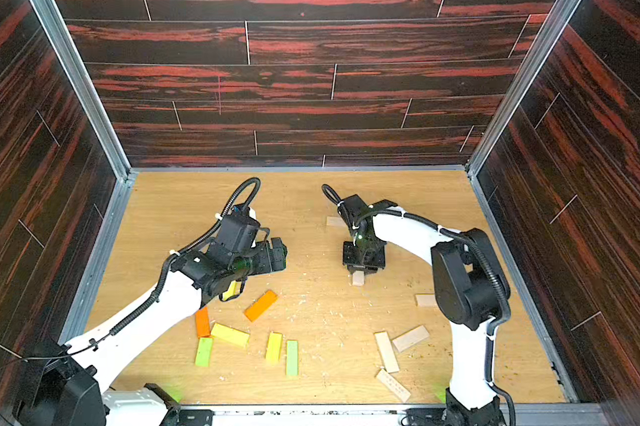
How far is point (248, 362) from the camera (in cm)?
84.3
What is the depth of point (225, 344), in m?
0.87
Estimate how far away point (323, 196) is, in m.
0.95
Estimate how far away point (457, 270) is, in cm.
54.3
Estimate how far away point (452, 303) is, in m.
0.55
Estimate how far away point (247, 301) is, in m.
0.93
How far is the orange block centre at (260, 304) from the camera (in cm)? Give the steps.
Physical size ≈ 9.1 cm
Edges: (246, 316), (274, 292)
Apparent size = sqrt((274 - 246)^2 + (316 - 292)^2) = 37 px
Focal length ≈ 370 px
Depth = focal length * physical size / apparent size = 370 * 9.1 / 37 = 91.0 cm
